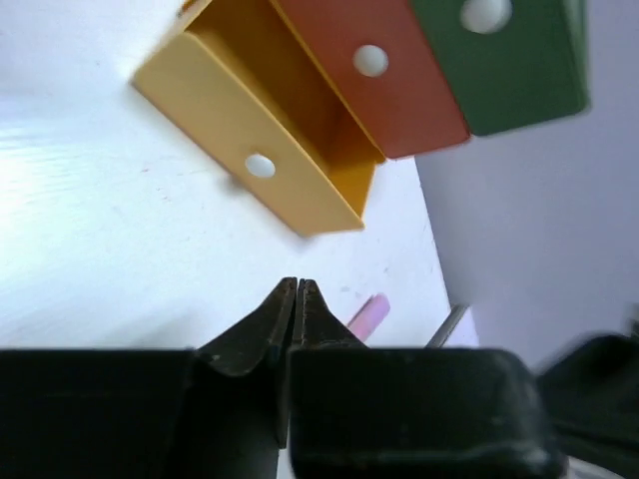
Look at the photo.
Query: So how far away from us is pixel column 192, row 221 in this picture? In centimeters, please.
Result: 27.3 cm.
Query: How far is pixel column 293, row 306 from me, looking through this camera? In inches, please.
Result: 4.3 in.
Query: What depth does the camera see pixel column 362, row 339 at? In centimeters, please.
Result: 39.5 cm.
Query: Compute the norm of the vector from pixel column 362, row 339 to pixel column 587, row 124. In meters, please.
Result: 0.376 m.
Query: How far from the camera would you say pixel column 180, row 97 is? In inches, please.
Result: 9.7 in.
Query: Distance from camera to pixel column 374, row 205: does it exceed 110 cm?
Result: No.
